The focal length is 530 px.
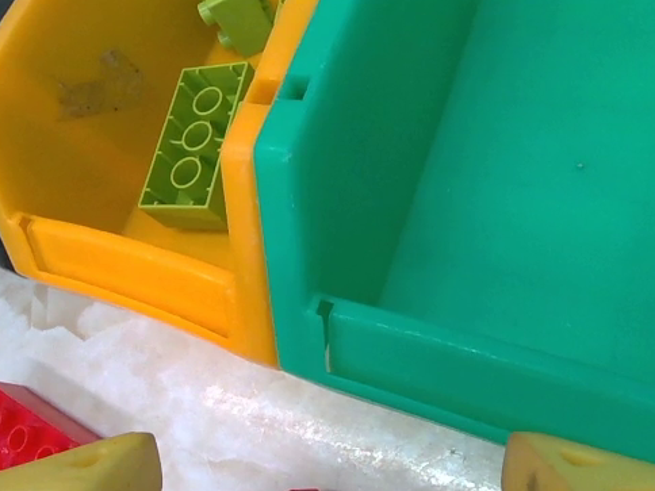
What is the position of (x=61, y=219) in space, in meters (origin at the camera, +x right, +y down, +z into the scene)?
(-0.101, -0.010, 0.202)

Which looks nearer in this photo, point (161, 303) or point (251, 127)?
point (251, 127)

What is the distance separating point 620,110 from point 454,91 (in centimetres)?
5.5

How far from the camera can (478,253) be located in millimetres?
167

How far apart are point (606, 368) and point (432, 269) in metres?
0.057

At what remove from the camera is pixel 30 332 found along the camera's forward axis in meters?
0.233

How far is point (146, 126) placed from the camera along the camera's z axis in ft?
0.754

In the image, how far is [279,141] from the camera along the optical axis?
113 millimetres

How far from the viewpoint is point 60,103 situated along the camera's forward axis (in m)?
0.194

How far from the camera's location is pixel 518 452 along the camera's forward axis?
0.086 meters

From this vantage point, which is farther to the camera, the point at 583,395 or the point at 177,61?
the point at 177,61

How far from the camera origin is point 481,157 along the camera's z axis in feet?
0.590

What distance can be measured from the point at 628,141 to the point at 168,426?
0.595 ft

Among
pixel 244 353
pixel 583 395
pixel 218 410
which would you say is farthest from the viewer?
pixel 218 410

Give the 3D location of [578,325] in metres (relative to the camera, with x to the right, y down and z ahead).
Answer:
(0.071, 0.023, 0.149)

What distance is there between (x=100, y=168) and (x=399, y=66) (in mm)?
130

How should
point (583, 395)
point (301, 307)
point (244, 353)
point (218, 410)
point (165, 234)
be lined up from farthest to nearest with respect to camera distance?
1. point (165, 234)
2. point (218, 410)
3. point (244, 353)
4. point (301, 307)
5. point (583, 395)

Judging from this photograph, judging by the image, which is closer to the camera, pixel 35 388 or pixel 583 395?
pixel 583 395

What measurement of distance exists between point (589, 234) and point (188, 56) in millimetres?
183

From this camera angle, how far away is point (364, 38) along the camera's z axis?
0.128 meters

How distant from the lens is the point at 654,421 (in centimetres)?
10.2

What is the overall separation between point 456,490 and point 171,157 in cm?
15.3

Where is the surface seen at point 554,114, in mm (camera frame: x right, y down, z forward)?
(75, -44, 177)
